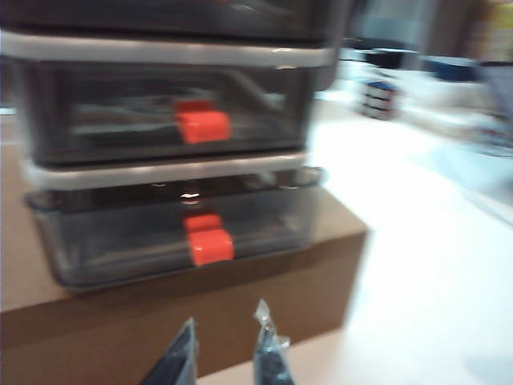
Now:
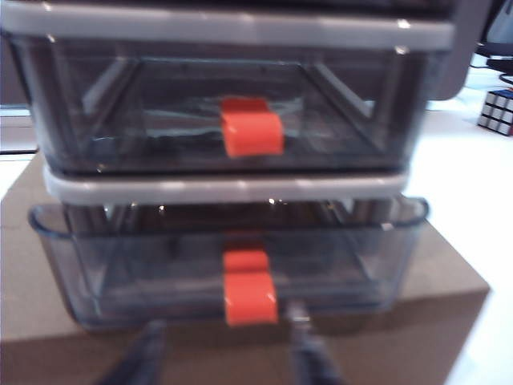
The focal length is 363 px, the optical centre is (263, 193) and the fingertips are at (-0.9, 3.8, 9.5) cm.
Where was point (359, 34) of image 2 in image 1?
[268, 57]
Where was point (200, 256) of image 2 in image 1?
[166, 225]
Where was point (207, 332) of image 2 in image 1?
[171, 285]
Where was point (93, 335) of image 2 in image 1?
[78, 297]
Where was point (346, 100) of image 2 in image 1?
[261, 101]
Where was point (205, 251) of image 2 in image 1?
[170, 220]
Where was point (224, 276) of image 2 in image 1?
[186, 235]
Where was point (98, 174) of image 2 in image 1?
[79, 164]
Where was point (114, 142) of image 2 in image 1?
[92, 136]
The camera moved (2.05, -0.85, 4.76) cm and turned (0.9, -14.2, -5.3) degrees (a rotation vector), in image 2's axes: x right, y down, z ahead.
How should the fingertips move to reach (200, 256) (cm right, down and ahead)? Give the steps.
Same point in image 1: (166, 225)
Lens distortion: small
With the camera's turn undone = (166, 225) rotated by (-0.9, 14.2, 5.3) degrees = (255, 225)
Disparity in x = 255 - 200 = 55 px
Pixels from centre = 255 - 263 = -8 px
Depth = (focal length * move right - pixels from centre * move ahead) / disparity = (363 * 2.05 - (-8) * 4.76) / 55 = (744.15 - (-38.08)) / 55 = 782.23 / 55 = 14.2 cm
Right of the camera = (x - centre x) * depth / focal length = (200 - 263) * 14.2 / 363 = -2.5 cm
Down from the camera = (y - centre y) * depth / focal length = (256 - 193) * 14.2 / 363 = 2.5 cm
Offset = (right, down, depth) - fingertips = (-2.5, 2.5, 14.2) - (-0.9, 3.8, 9.5) = (-1.6, -1.3, 4.7) cm
Between the fingers? no
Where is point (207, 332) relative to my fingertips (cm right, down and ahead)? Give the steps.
Same point in image 1: (171, 285)
Lens distortion: small
With the camera's turn undone = (171, 285) rotated by (-0.9, 14.2, 5.3) degrees = (255, 283)
Disparity in y = 283 - 332 = -49 px
Pixels from centre = 283 - 193 = 90 px
Depth = (focal length * move down - pixels from centre * move ahead) / disparity = (363 * (-0.85) - 90 * 4.76) / (-49) = (-308.55 - 428.4) / (-49) = -736.95 / (-49) = 15.0 cm
Right of the camera = (x - centre x) * depth / focal length = (207 - 263) * 15.0 / 363 = -2.3 cm
Down from the camera = (y - centre y) * depth / focal length = (332 - 193) * 15.0 / 363 = 5.7 cm
Offset = (right, down, depth) - fingertips = (-2.3, 5.7, 15.0) - (-0.9, 3.8, 9.5) = (-1.4, 1.9, 5.5) cm
Between the fingers? no
